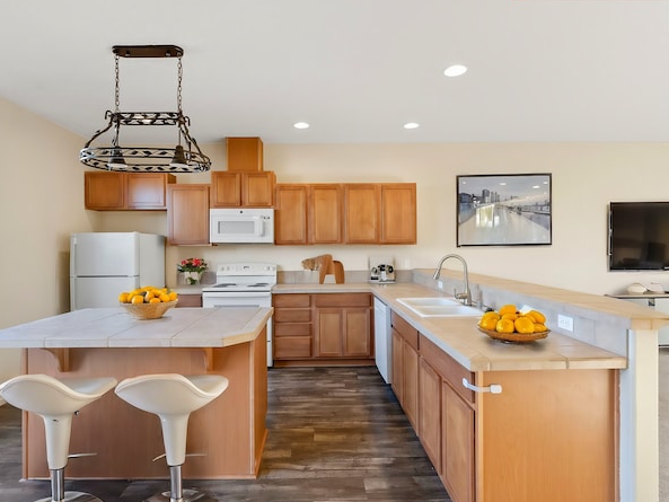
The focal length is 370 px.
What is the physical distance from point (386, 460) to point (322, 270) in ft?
8.49

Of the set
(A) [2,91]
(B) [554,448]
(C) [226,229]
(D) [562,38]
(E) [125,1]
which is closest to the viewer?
(B) [554,448]

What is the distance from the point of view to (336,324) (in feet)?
13.6

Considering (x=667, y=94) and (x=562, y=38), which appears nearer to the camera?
(x=562, y=38)

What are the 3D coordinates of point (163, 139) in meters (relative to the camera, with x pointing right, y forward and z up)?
(-2.11, 4.46, 1.37)

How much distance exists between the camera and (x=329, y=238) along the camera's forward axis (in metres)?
4.41

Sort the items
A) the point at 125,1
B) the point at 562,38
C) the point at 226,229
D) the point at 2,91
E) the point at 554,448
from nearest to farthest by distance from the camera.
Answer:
the point at 554,448, the point at 125,1, the point at 562,38, the point at 2,91, the point at 226,229

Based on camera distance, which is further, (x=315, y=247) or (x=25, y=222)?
(x=315, y=247)

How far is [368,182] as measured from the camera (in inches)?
186

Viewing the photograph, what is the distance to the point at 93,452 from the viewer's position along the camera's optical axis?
2109 mm

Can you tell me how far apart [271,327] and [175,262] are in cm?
160

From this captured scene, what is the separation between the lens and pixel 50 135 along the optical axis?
382 centimetres

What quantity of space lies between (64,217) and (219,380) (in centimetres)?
339

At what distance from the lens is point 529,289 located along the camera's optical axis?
237 centimetres

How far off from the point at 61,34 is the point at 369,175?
3325 mm

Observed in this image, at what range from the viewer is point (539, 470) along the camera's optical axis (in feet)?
5.13

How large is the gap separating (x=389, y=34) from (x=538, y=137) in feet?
10.1

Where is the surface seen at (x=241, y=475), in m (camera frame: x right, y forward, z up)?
(-0.54, 2.13, -1.30)

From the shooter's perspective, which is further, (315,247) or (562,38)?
(315,247)

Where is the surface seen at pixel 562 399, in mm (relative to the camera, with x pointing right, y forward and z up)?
(955, 1575, -624)

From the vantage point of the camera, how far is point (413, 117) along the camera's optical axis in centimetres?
379

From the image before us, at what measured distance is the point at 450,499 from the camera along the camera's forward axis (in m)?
1.97

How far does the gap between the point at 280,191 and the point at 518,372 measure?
3.41 meters
